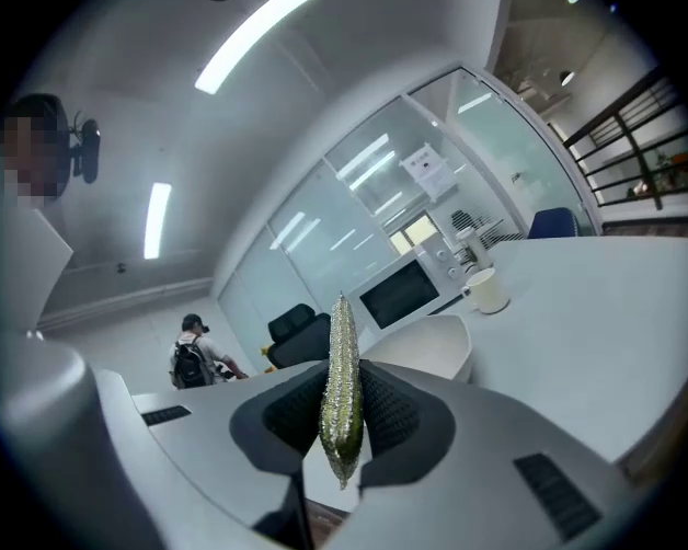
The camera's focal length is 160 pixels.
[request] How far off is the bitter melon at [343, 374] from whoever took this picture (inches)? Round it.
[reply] ~3 in.
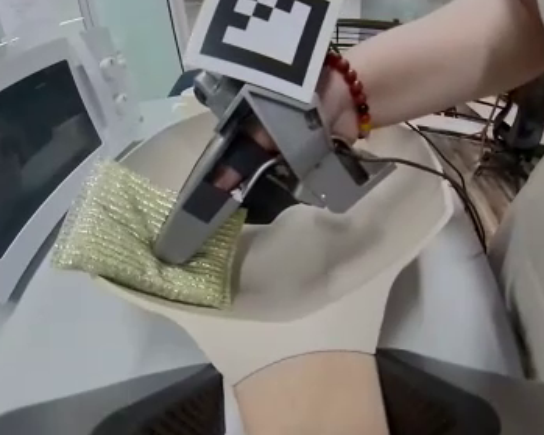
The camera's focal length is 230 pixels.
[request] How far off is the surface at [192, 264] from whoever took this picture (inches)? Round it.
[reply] ~7 in.
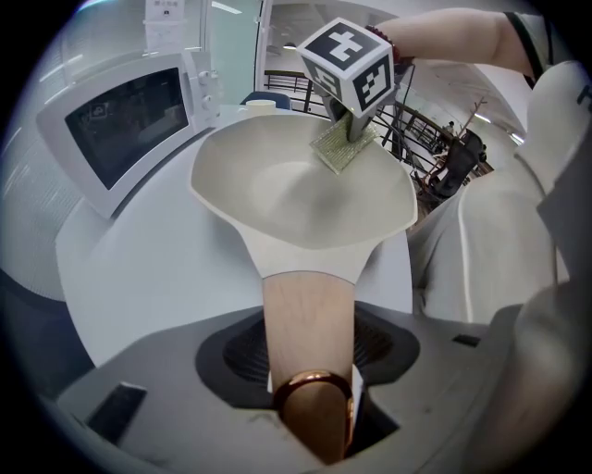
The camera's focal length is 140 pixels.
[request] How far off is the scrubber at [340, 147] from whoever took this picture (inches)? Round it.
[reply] ~10 in.
